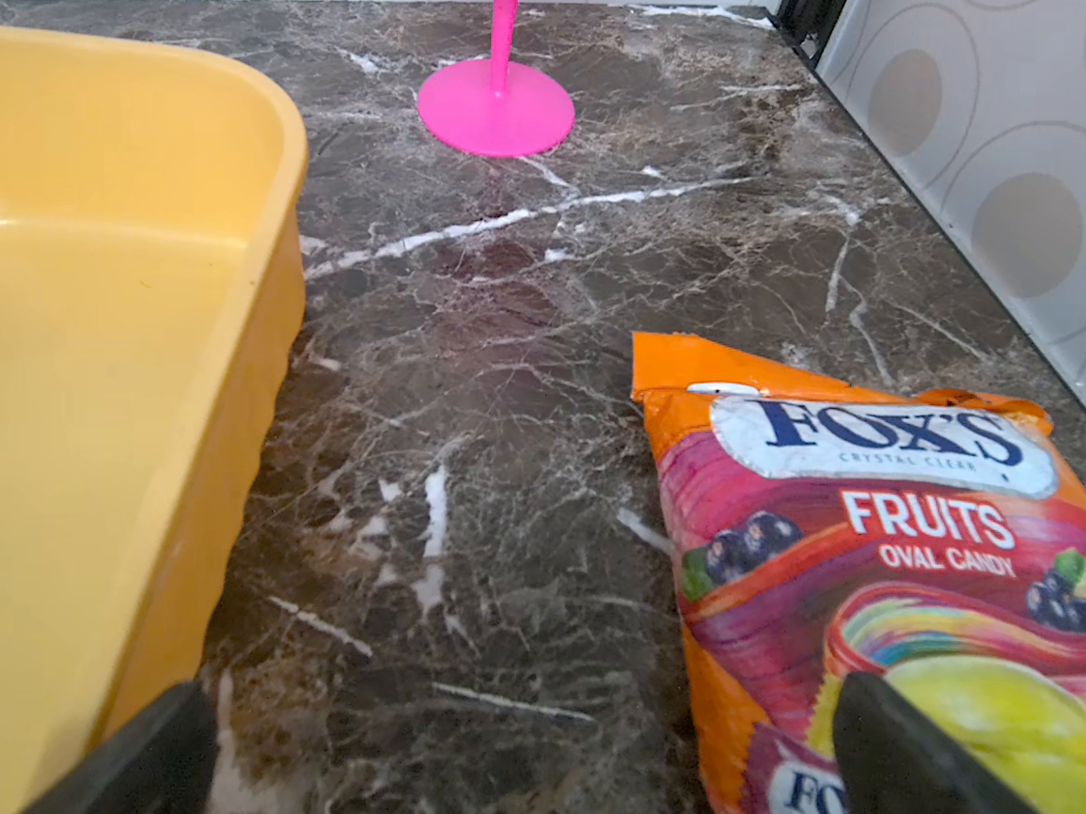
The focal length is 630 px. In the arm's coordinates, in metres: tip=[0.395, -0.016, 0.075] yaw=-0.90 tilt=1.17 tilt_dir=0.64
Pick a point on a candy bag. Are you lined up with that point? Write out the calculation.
Candy bag: at (921, 572)
Spot straight below the gripper: (496, 782)
Error right in the image ≈ 0.096 m
Error up in the image ≈ 0.035 m
Image right, in the arm's axes = (cos(yaw), sin(yaw)) = (cos(-0.90), sin(-0.90)) = (0.622, -0.783)
Image up, in the arm's axes = (-sin(yaw), cos(yaw)) = (0.783, 0.622)
Move = error right × image right + error up × image up = 0.096 × (0.622, -0.783) + 0.035 × (0.783, 0.622) = (0.087, -0.053) m
Goal = tip + move = (0.395, -0.016) + (0.087, -0.053) = (0.482, -0.069) m
Distance to move = √(0.087² + (-0.053)²) = 0.102 m
Lined up (within 0.02 m)? 0.102 ≥ 0.02, so no
